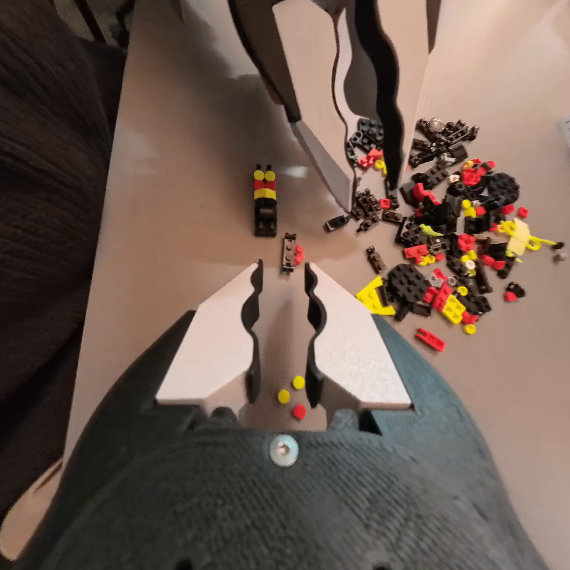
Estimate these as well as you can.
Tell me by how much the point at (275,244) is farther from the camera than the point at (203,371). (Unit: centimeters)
11.0
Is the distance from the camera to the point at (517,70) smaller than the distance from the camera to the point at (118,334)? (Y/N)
N
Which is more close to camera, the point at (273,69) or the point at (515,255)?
point at (273,69)
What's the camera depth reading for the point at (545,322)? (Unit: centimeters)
20.6
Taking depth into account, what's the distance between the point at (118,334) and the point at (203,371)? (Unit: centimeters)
11.5
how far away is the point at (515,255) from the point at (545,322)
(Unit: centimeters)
6.2
